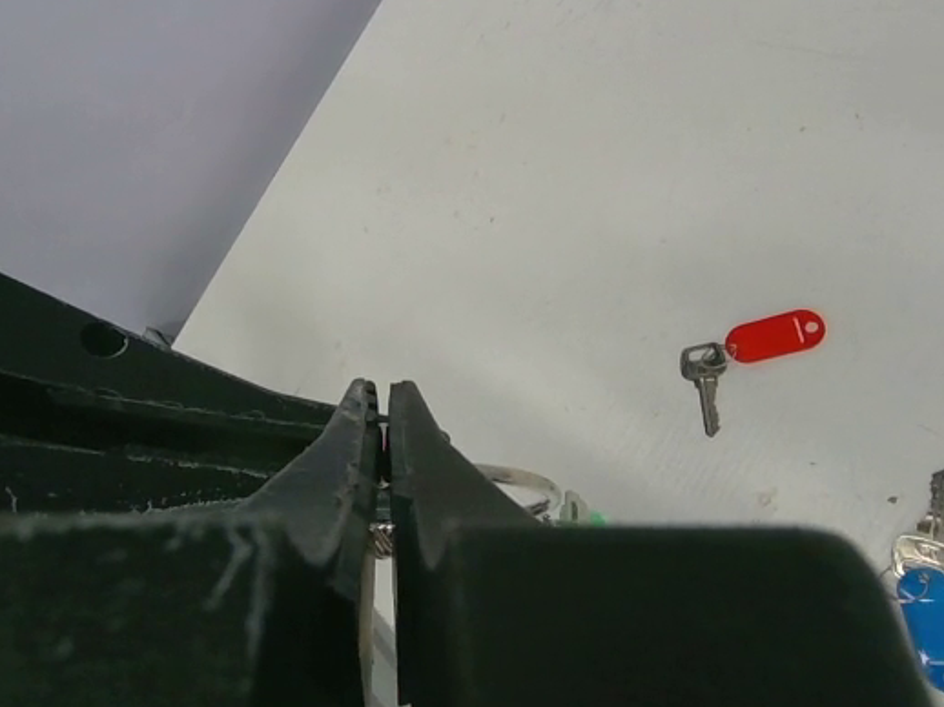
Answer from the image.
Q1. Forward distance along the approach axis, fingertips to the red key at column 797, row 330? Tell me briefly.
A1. Around 14.9 cm to go.

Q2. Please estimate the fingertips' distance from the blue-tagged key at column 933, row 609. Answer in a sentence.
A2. The blue-tagged key at column 933, row 609 is 29.4 cm away.

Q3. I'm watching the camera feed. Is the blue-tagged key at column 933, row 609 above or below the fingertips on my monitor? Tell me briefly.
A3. In the image, the blue-tagged key at column 933, row 609 is below the fingertips.

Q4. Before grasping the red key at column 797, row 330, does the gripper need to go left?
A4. no

